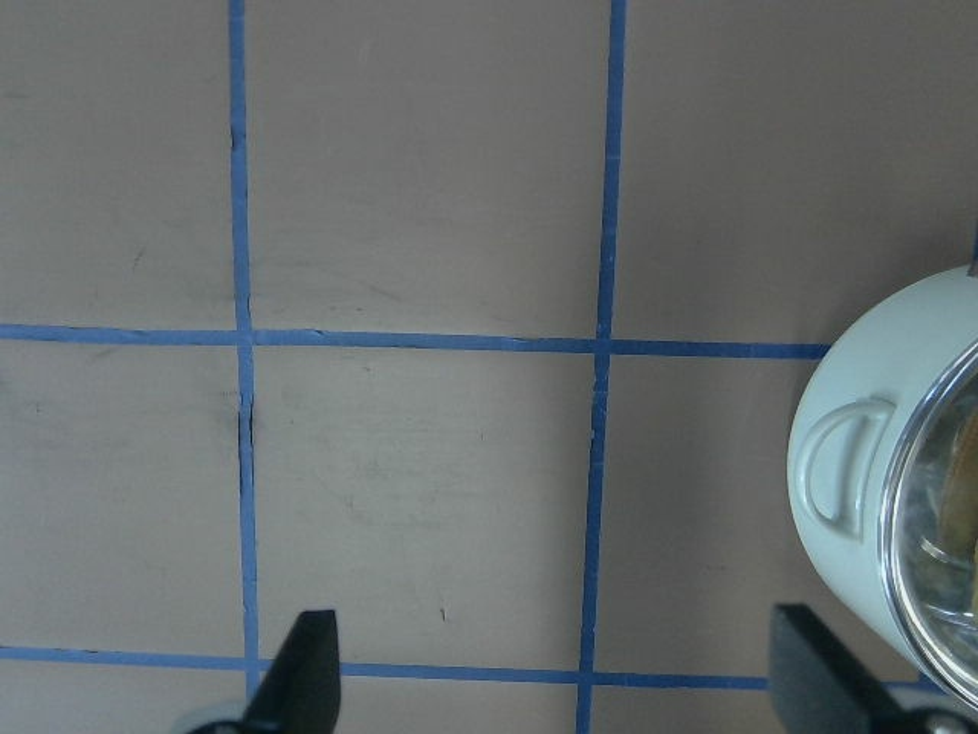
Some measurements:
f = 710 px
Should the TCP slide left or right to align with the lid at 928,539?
right
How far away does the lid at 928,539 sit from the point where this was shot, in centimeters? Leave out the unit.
36.8
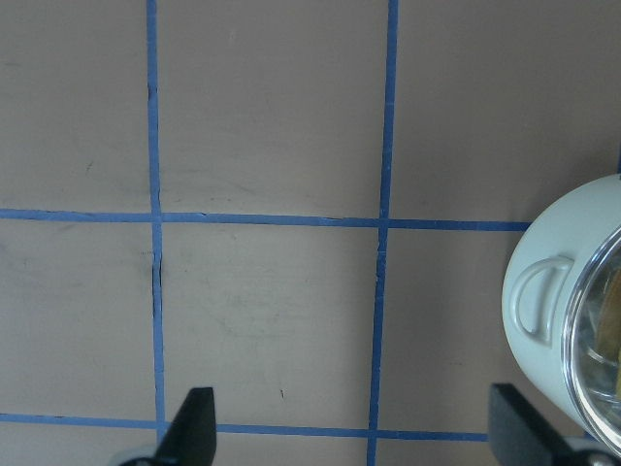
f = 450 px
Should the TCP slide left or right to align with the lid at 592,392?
right
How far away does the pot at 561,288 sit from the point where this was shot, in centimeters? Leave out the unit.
34.3
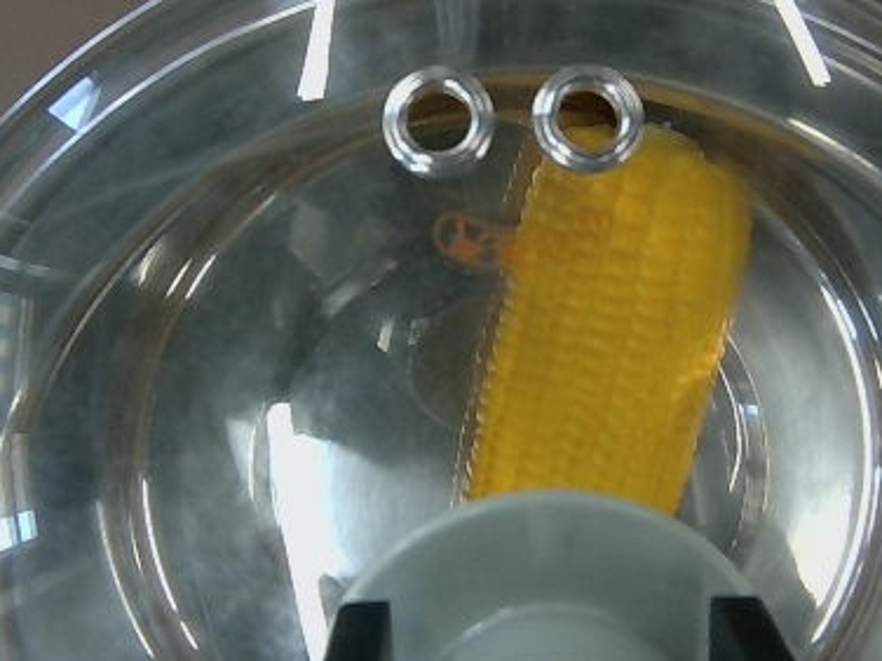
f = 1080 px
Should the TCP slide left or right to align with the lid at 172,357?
left
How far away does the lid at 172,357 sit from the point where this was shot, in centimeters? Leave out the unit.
25.2
